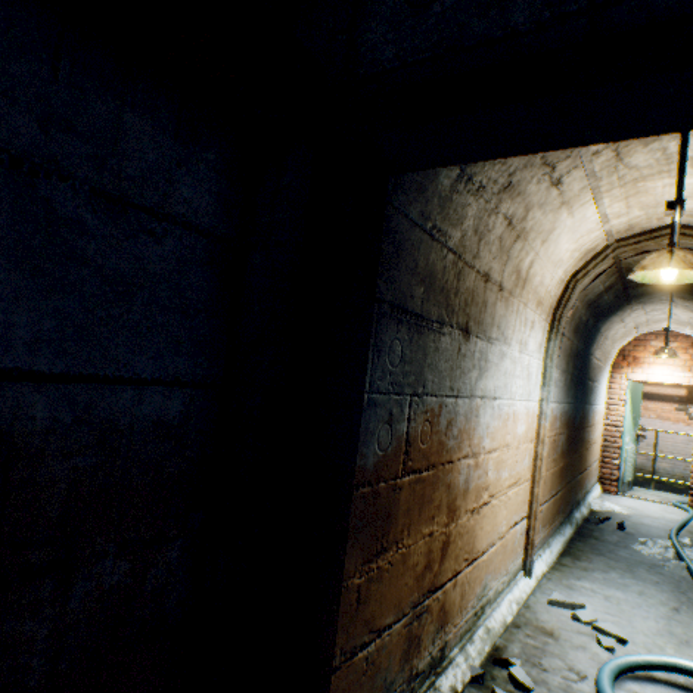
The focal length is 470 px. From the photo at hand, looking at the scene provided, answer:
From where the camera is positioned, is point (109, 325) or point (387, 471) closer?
point (109, 325)

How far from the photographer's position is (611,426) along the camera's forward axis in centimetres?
841

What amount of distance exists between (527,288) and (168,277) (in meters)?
2.75

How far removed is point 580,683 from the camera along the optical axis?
265 cm

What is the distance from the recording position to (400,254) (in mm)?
1782

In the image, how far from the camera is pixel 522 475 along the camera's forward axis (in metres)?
3.65

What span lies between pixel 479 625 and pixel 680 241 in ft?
11.3

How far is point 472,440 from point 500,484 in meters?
0.76

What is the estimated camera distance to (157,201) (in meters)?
0.97

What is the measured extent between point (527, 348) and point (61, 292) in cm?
323

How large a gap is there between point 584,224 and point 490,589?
2609mm

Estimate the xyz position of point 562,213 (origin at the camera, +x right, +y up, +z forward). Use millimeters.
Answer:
(1381, 846, 2961)

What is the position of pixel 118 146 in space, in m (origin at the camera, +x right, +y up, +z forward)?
(-0.42, 0.37, 0.90)

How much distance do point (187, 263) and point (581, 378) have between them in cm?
591

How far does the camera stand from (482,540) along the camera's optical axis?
2.91m

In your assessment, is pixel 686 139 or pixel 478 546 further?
pixel 478 546

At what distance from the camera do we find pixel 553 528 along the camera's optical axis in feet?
16.4

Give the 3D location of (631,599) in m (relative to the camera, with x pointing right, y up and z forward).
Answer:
(2.46, -2.18, 3.88)

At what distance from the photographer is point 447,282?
2161 mm

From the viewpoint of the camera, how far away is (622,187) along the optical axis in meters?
2.95

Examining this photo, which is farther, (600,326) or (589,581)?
(600,326)

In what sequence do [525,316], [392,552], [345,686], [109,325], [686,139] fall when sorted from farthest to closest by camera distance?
[525,316] → [686,139] → [392,552] → [345,686] → [109,325]

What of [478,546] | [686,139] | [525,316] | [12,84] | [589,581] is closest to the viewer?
[12,84]
